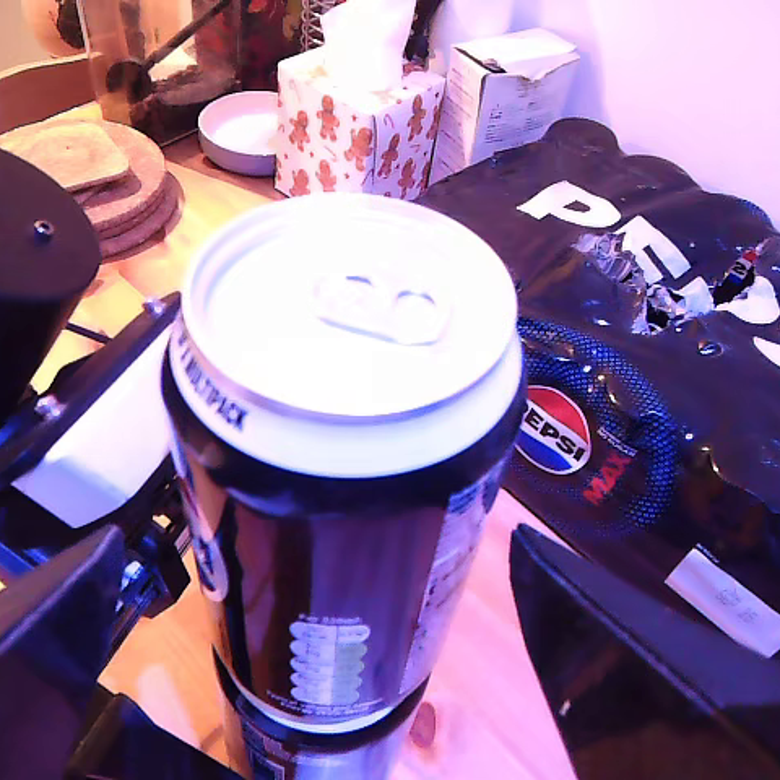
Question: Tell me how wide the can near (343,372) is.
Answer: 5.8 centimeters

